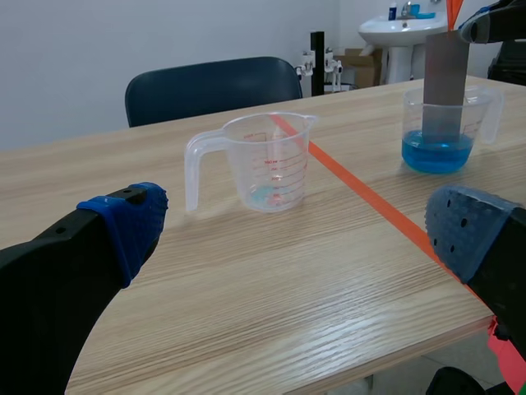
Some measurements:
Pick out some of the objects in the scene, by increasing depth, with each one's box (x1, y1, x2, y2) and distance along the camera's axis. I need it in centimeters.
- clear plastic measuring cup: [185, 112, 317, 211], 29.3 cm
- gray rectangular plate: [422, 30, 469, 143], 34.4 cm
- clear plastic measuring cup: [402, 86, 504, 174], 37.0 cm
- dark blue chair: [125, 57, 302, 127], 78.6 cm
- white sink: [358, 12, 447, 84], 223.7 cm
- cardboard box: [335, 49, 382, 88], 252.1 cm

